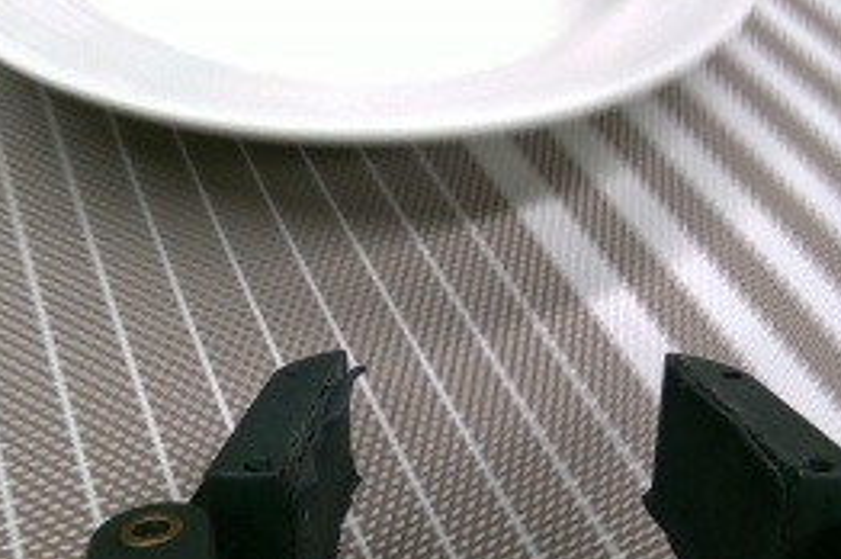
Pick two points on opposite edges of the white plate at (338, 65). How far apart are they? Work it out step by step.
True size ≈ 12.5 cm
Edges: (11, 65), (688, 65)
Size in pixels = 688 − 11 = 677 px
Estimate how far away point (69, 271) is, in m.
0.143
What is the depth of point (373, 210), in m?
0.158
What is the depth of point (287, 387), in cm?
8.9
